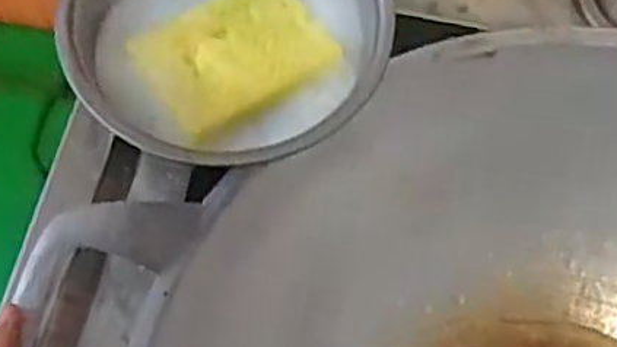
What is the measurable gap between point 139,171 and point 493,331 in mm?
268

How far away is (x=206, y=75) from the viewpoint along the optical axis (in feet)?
1.638

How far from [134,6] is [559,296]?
34.3 centimetres

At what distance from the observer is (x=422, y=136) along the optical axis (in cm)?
58.4

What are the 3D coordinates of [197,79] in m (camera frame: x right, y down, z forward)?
(-0.061, -0.052, 0.497)

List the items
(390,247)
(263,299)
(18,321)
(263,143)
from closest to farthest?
1. (18,321)
2. (263,143)
3. (263,299)
4. (390,247)

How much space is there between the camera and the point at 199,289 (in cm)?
50.5

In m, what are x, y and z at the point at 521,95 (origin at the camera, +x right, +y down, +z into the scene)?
(0.137, -0.050, 0.587)

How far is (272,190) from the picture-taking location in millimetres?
530

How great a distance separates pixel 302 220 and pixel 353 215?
0.039 meters

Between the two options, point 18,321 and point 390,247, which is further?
point 390,247

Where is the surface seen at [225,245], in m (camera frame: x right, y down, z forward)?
(-0.048, 0.041, 0.515)

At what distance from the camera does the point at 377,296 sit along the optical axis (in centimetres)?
59.8

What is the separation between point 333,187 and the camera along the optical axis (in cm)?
56.5

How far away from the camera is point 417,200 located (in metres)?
0.599

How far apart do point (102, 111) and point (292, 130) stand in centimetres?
10.2

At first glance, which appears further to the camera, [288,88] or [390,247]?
[390,247]

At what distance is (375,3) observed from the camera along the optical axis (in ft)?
1.628

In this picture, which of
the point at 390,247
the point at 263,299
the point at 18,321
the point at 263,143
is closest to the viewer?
the point at 18,321

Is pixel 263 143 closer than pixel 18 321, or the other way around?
pixel 18 321

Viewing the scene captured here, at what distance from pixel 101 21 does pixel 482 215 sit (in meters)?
0.281

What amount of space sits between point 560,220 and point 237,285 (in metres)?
0.234

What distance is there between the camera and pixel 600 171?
0.608 m
